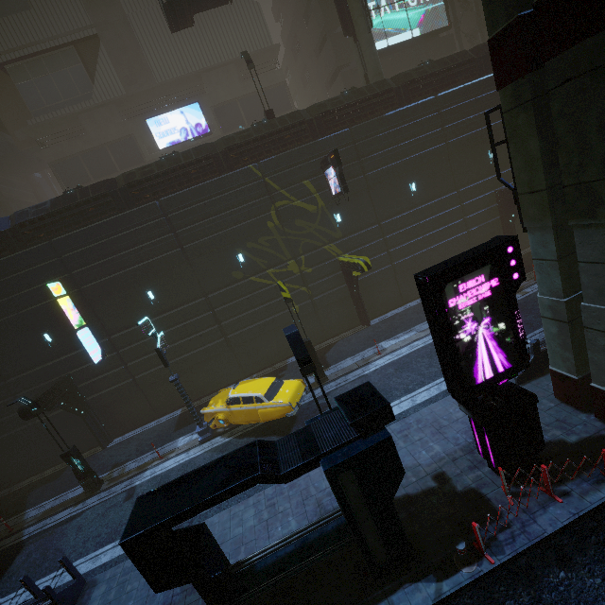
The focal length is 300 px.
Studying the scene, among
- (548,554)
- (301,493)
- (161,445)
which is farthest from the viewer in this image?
(161,445)

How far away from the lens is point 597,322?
735cm

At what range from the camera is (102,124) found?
28203 mm

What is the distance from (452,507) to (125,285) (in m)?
18.0

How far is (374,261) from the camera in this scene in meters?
20.1

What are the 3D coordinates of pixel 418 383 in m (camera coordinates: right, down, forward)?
(4.92, 3.44, 12.86)

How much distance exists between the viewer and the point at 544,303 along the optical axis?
8547 mm

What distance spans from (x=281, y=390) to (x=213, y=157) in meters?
13.6

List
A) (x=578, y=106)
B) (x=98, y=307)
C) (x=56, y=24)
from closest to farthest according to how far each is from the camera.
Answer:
1. (x=578, y=106)
2. (x=98, y=307)
3. (x=56, y=24)

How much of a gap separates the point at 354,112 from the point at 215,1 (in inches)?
486

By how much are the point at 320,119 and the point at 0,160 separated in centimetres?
3354

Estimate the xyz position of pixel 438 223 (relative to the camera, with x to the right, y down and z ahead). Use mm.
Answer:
(9200, -5353, 20516)

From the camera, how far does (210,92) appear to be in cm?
2952

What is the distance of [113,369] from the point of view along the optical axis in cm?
1822

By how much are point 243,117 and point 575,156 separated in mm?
31086

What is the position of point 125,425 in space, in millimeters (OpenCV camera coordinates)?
(-11124, 7742, 18984)

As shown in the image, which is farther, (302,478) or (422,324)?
(422,324)

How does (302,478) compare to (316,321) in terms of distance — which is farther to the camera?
(316,321)

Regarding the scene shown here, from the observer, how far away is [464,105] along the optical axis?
762 inches

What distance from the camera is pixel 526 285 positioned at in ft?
56.2

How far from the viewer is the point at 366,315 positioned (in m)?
19.9

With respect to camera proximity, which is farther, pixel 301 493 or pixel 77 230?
pixel 77 230

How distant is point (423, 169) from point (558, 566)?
19.8 metres
